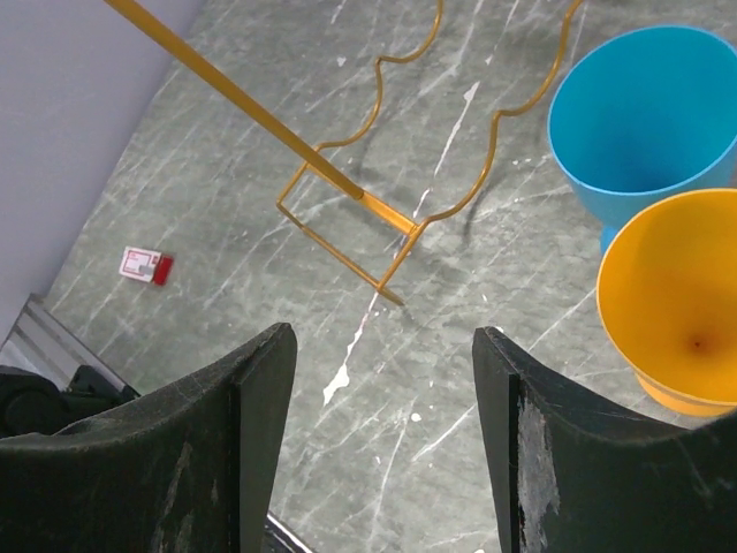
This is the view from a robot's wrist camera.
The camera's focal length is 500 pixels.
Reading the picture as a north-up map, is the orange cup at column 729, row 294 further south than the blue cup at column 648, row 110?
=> yes
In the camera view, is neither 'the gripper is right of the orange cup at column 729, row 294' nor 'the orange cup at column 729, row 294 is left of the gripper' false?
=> no
